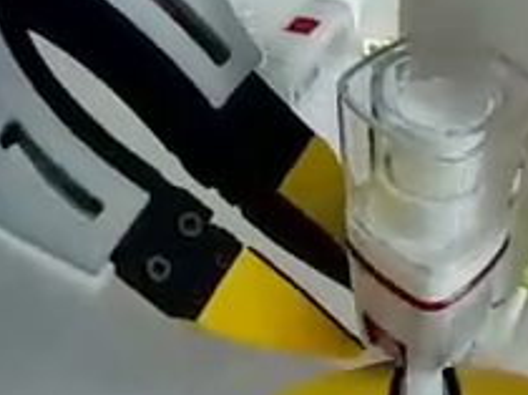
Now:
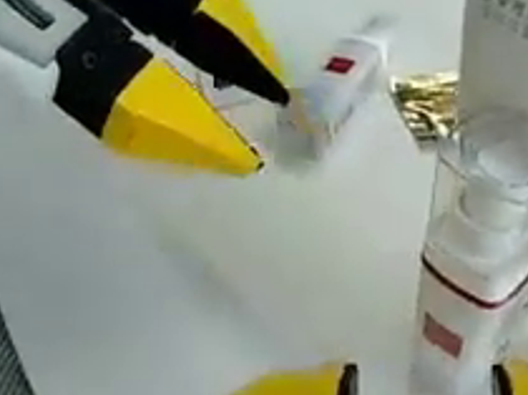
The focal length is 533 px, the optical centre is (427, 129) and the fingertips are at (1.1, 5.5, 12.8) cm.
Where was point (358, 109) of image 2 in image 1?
[324, 73]
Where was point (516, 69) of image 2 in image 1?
out of view
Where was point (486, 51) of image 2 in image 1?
out of view
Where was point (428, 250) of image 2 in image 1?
[353, 233]
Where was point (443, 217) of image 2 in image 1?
[366, 188]
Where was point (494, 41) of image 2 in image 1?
out of view
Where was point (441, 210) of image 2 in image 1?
[359, 177]
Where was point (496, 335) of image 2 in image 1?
[450, 344]
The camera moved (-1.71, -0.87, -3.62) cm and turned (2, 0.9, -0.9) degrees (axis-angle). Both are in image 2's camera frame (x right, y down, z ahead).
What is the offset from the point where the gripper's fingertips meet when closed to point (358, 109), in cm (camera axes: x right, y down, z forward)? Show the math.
Match in image 1: (324, 73)
Lens distortion: small
Without the rotation = (324, 73) rotated by (-2, -0.9, 0.9) degrees = (316, 90)
Disparity in x = 316 - 358 = -42 px
Pixels from centre = 316 - 427 = -111 px
Depth = (focal length * move right - pixels from centre * move ahead) / disparity = (533 * (-1.71) - (-111) * (-3.62)) / (-42) = (-911.43 - 401.82) / (-42) = -1313.25 / (-42) = 31.3 cm
Right of the camera = (x - centre x) * depth / focal length = (358 - 427) * 31.3 / 533 = -4.1 cm
Down from the camera = (y - centre y) * depth / focal length = (109 - 129) * 31.3 / 533 = -1.2 cm
From the fingertips = (right, down, depth) - fingertips = (-4.1, -1.2, 31.3) - (1.1, 5.5, 12.8) = (-5.2, -6.7, 18.5) cm
Between the fingers? no
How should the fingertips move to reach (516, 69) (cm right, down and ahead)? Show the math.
Match in image 1: out of view, so can't triangulate
Depth ≈ 13.4 cm
Right of the camera = (x - centre x) * depth / focal length = (516 - 427) * 13.4 / 533 = 2.2 cm
Down from the camera = (y - centre y) * depth / focal length = (69 - 129) * 13.4 / 533 = -1.5 cm
From the fingertips = (right, down, depth) - fingertips = (2.2, -1.5, 13.4) - (1.1, 5.5, 12.8) = (1.1, -7.0, 0.6) cm
Between the fingers? no
